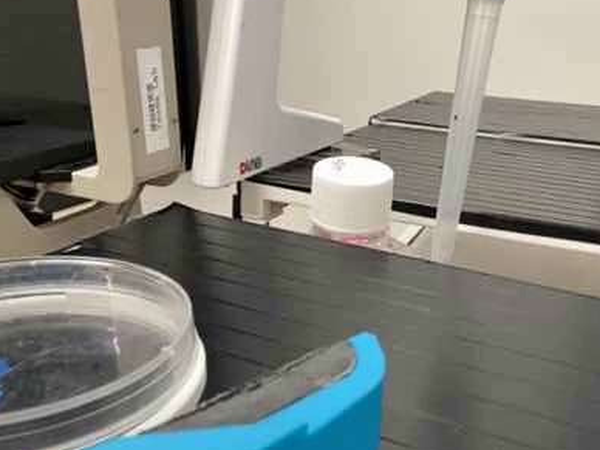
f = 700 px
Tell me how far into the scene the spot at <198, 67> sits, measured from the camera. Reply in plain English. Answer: The camera depth at the spot at <198, 67> is 30.1 cm.
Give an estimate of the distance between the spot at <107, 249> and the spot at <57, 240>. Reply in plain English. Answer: The real-world distance between the spot at <107, 249> and the spot at <57, 240> is approximately 6.3 cm.
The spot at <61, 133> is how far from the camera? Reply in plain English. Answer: Relative to the camera, the spot at <61, 133> sits at a depth of 30.8 cm.
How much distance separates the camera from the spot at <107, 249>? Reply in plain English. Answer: The distance from the camera to the spot at <107, 249> is 24.3 cm.
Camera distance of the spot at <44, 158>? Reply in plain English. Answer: The spot at <44, 158> appears at a camera distance of 28.7 cm.
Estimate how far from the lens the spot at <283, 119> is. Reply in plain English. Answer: The estimated depth of the spot at <283, 119> from the camera is 32.5 cm.
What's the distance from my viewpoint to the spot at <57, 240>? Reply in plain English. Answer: The camera sees the spot at <57, 240> at a depth of 29.7 cm.
